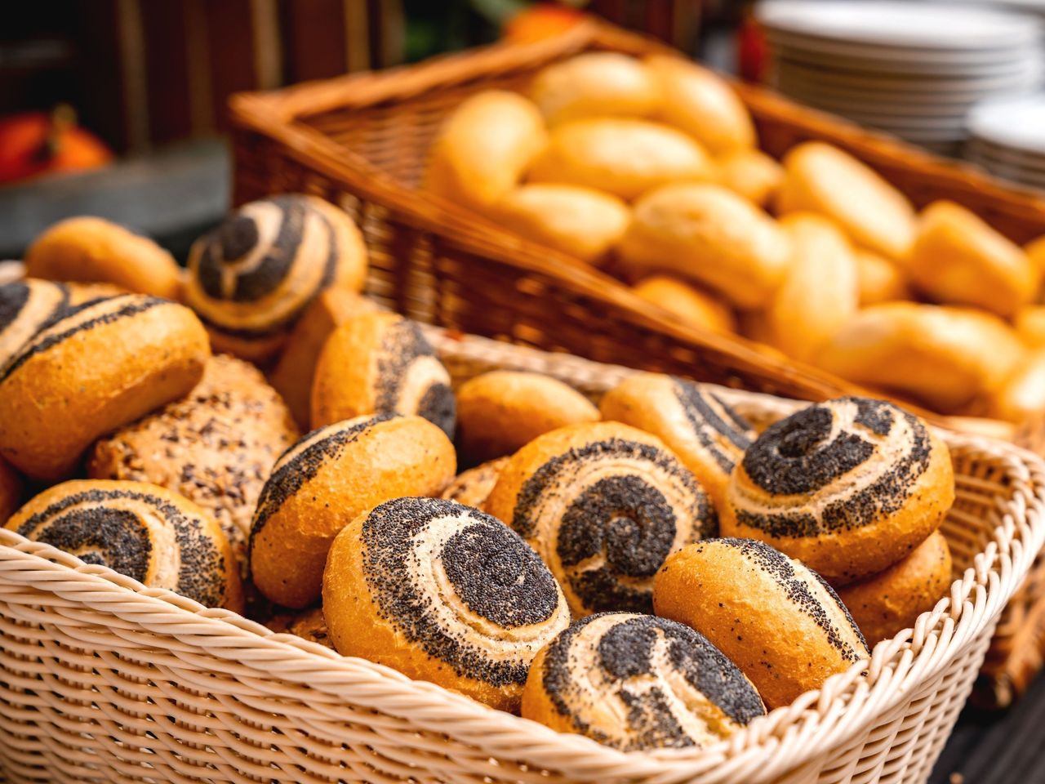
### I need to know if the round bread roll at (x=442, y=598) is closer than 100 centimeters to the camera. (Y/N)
Y

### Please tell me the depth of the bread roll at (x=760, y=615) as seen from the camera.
62.0 centimeters

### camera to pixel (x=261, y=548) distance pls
68.2 centimeters

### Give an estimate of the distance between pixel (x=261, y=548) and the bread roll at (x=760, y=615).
22.1 centimeters

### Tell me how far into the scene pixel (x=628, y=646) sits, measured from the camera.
58.5 centimeters

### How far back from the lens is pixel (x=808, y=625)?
62.3 centimeters

